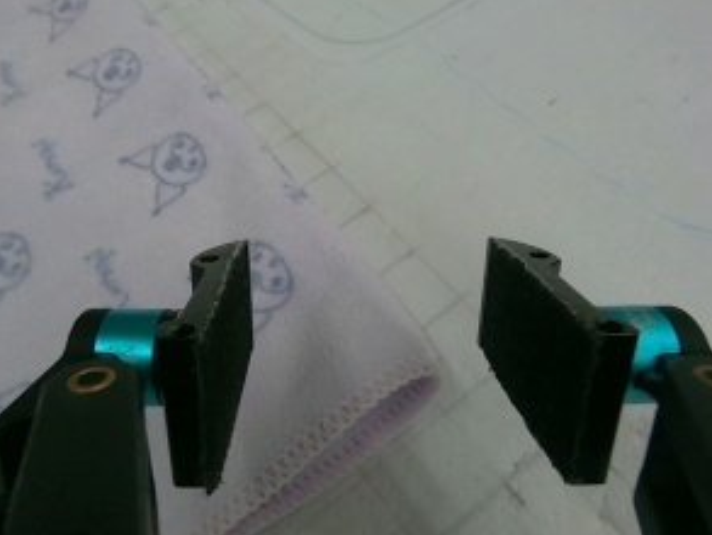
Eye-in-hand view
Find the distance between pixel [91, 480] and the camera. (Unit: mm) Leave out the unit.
50

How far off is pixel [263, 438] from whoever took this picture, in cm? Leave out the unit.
12.6

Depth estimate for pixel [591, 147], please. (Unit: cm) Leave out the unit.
16.6

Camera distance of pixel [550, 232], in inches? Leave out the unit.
6.0

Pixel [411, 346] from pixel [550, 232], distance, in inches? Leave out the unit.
2.1

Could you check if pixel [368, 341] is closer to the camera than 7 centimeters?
no

